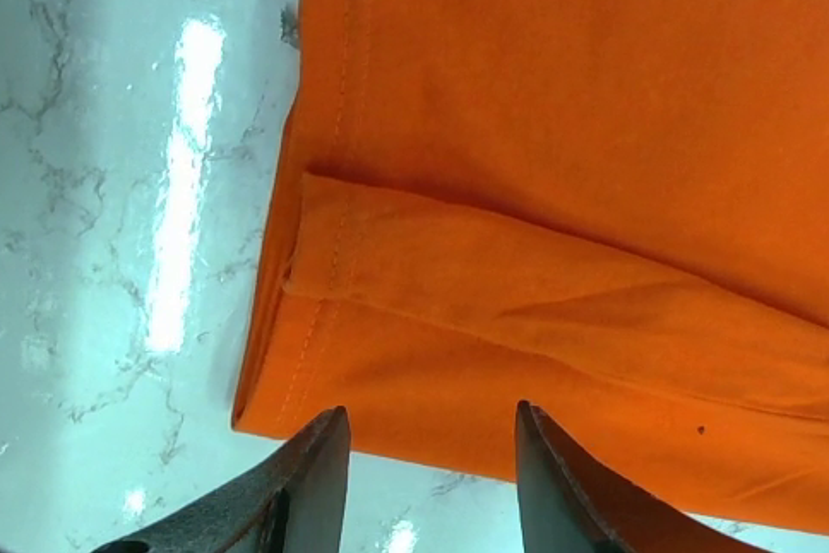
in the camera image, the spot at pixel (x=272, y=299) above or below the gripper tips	above
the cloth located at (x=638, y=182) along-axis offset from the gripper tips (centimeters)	9.1
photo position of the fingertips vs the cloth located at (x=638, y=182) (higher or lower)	lower
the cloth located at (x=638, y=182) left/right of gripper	right
